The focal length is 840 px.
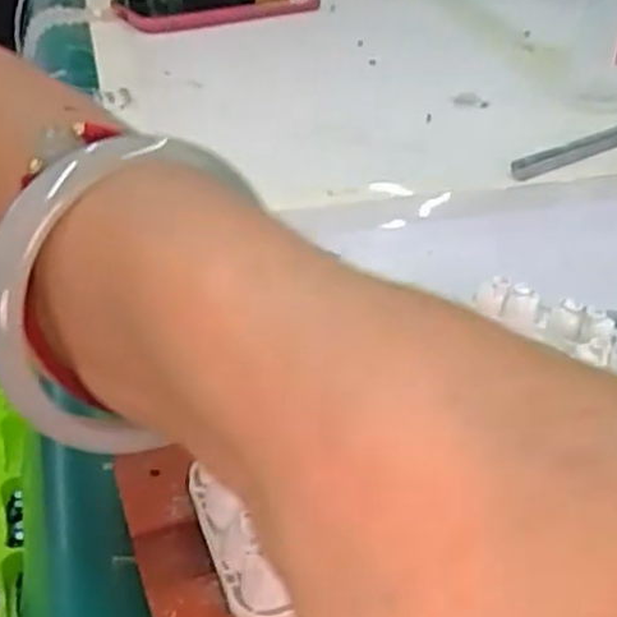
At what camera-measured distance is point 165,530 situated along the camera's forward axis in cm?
23.2

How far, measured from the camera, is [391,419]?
0.317ft

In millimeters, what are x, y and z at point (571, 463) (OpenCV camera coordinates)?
(31, 18, 93)

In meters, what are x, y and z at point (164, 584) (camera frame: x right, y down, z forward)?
(-0.038, 0.073, 0.220)

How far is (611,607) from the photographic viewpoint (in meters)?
0.088

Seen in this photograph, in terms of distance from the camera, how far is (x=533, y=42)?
676 mm

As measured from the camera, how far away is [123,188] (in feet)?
0.469

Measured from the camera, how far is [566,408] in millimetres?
99

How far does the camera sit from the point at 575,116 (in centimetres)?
54.4

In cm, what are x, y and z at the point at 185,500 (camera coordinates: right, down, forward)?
(-3.5, 5.5, 23.9)

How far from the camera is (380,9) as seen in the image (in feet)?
2.583

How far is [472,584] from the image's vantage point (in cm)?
8.7
